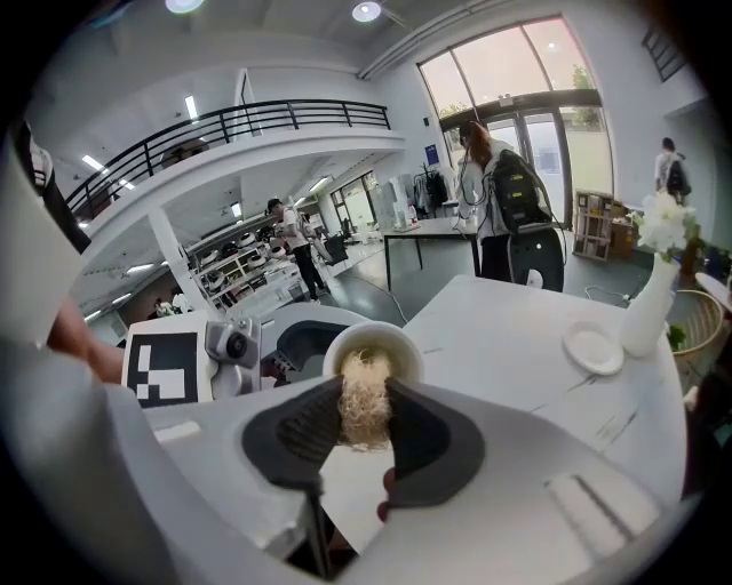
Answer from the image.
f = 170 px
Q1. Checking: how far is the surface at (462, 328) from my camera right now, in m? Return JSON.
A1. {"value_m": 0.394}

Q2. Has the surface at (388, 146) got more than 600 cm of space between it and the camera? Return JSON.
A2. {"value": false}

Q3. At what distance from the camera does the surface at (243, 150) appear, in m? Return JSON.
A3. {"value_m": 1.849}

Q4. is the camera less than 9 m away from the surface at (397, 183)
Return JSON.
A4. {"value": true}

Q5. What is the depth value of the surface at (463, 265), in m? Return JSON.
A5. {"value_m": 2.302}

